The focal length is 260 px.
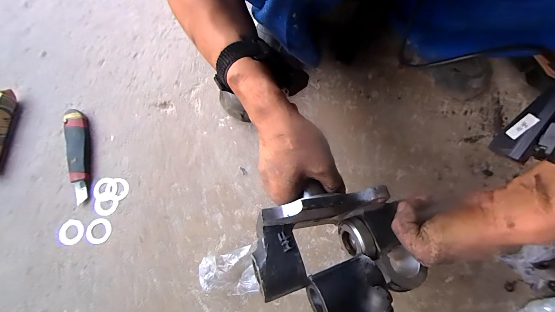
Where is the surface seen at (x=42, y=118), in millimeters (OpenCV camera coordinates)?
(-446, -71, 490)

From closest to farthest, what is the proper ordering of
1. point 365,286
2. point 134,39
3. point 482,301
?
point 365,286 → point 482,301 → point 134,39

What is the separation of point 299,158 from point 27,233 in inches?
19.35

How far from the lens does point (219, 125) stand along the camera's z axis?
18.99 inches

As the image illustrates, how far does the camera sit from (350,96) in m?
0.487

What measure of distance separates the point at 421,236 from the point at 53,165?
58.7 centimetres

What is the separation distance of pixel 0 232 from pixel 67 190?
0.393ft

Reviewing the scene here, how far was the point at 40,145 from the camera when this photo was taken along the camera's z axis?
1.571ft

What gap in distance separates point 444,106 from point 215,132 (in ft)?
1.392

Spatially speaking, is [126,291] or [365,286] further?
[126,291]

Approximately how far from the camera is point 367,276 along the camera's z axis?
22.7 cm

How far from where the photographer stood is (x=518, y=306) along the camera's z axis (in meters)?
0.397

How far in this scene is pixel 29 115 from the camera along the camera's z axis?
49.3cm

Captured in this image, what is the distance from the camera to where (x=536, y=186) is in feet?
0.702

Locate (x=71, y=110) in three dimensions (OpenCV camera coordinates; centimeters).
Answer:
(-37.9, -8.3, 47.5)

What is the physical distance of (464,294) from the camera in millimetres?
410

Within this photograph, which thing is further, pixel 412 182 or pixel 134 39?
pixel 134 39

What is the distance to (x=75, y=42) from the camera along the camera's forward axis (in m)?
0.530

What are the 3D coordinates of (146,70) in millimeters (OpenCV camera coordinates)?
(-260, -169, 513)

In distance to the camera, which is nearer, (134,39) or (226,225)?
(226,225)

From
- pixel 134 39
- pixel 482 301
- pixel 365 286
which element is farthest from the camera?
pixel 134 39

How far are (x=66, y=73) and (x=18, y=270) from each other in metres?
0.367

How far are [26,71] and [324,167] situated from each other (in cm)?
63.7
